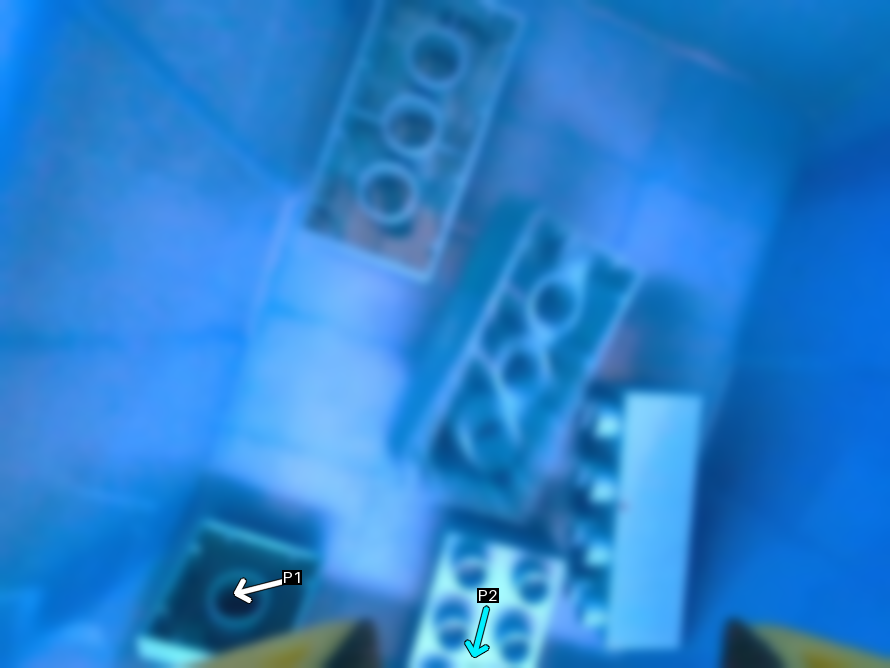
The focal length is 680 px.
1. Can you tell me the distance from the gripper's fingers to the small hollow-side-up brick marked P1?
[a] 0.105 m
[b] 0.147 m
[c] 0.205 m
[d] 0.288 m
[a] 0.105 m
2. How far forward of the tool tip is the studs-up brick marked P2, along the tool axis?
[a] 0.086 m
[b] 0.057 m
[b] 0.057 m
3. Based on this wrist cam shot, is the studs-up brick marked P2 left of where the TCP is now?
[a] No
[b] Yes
[b] Yes
